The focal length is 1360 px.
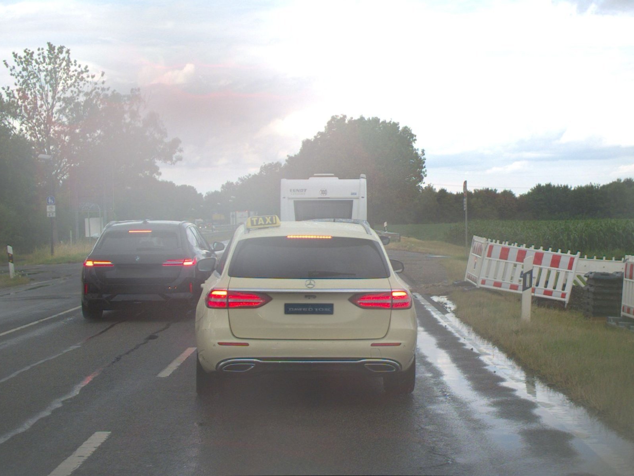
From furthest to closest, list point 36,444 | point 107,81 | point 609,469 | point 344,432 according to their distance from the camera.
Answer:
point 107,81, point 344,432, point 36,444, point 609,469

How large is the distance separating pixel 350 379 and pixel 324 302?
0.62m

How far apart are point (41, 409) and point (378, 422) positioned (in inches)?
106

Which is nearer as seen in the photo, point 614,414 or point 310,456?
point 310,456

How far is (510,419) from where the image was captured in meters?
10.2

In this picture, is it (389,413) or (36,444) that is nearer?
(36,444)

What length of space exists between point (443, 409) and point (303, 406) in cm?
114

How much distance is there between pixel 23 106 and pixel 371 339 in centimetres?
7079

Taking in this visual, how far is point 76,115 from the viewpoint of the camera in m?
78.2

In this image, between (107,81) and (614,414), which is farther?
(107,81)

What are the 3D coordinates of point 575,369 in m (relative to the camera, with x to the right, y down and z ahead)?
(2.41, 1.22, 12.62)

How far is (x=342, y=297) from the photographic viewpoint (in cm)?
1046

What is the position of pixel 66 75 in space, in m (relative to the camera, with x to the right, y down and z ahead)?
(-13.97, -8.97, 76.00)

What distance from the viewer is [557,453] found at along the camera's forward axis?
8817 mm

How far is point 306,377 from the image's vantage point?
1036 centimetres

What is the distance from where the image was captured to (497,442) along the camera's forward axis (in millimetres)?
9260

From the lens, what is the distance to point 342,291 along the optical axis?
10440 mm

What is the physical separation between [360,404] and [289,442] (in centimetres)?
143

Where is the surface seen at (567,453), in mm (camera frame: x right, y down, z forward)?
(1628, 1391, 8824)

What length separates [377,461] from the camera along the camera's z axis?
337 inches

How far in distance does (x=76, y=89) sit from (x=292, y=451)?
232ft

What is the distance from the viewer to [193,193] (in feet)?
63.6

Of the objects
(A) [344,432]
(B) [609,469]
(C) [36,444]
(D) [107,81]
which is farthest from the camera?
(D) [107,81]
